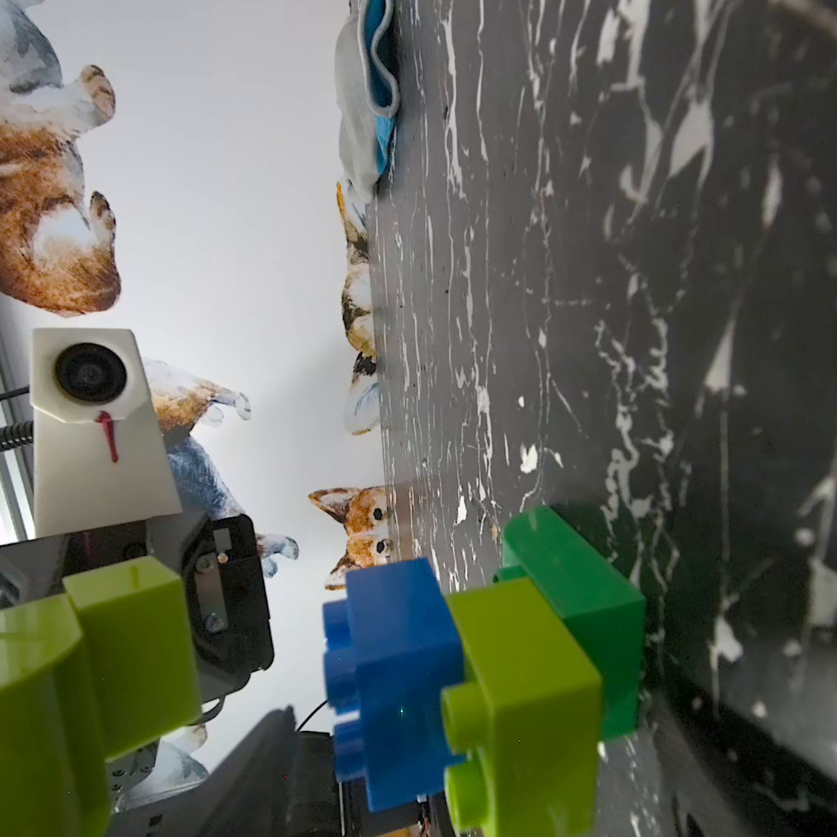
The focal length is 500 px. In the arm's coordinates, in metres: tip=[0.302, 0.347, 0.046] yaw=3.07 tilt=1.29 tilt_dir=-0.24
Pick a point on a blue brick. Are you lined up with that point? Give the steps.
Blue brick: at (390, 632)
Spot straight below the gripper: (480, 734)
Error right in the image ≈ -0.008 m
Error up in the image ≈ 0.018 m
Image right, in the arm's axes = (cos(yaw), sin(yaw)) = (cos(3.07), sin(3.07)) = (-0.997, 0.072)
Image up, in the arm's axes = (-sin(yaw), cos(yaw)) = (-0.072, -0.997)
Move = error right × image right + error up × image up = -0.008 × (-0.997, 0.072) + 0.018 × (-0.072, -0.997) = (0.007, -0.019) m
New position = tip + move = (0.302, 0.347) + (0.007, -0.019) = (0.309, 0.328) m
Distance to move = √(0.007² + (-0.019)²) = 0.02025 m
Lined up (within 0.02 m)? 0.02025 ≥ 0.02, so no
